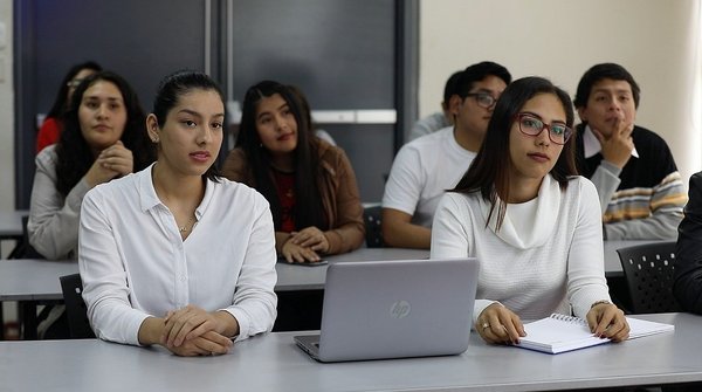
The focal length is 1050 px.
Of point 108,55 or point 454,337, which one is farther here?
point 108,55

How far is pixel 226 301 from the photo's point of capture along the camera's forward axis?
8.74ft

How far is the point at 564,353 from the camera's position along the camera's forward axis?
2346 mm

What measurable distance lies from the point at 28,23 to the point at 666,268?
3814 mm

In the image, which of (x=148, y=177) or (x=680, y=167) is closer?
(x=148, y=177)

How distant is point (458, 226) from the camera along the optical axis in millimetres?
2822

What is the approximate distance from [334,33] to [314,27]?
0.42 feet

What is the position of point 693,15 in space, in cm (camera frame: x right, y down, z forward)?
(205, -108, 627)

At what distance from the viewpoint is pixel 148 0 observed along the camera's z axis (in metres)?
5.88

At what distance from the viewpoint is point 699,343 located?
2467 mm

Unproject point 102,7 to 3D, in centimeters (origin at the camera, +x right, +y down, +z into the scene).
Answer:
(-138, -105, 581)

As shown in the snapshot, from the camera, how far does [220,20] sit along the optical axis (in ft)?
19.5

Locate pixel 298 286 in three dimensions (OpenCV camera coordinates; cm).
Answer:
(-16, 28, 321)

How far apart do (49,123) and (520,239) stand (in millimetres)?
3033

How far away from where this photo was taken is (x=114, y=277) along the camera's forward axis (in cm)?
254

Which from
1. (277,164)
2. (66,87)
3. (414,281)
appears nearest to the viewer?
(414,281)

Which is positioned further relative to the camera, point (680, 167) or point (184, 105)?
point (680, 167)

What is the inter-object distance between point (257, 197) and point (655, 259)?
1.33 meters

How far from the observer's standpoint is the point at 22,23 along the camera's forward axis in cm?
565

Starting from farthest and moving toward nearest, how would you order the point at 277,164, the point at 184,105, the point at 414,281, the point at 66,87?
the point at 66,87 > the point at 277,164 > the point at 184,105 > the point at 414,281

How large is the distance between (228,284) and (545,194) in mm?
900

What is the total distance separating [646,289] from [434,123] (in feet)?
7.03

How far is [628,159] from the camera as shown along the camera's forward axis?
4336mm
